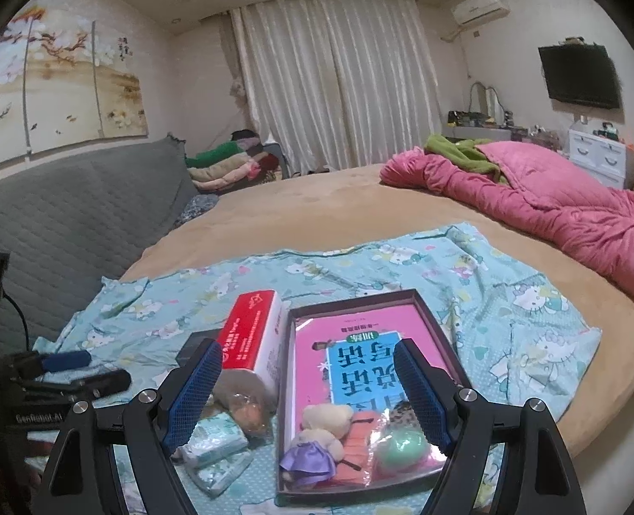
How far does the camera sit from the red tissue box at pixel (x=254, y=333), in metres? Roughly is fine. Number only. 0.32
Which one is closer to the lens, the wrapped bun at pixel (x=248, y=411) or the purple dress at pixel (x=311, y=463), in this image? purple dress
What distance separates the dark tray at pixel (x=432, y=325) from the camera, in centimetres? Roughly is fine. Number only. 36
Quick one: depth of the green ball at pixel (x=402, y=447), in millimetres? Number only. 187
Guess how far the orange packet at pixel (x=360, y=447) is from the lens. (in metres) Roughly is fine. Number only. 0.21
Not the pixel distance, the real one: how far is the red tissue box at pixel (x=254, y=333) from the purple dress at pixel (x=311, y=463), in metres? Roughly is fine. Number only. 0.18
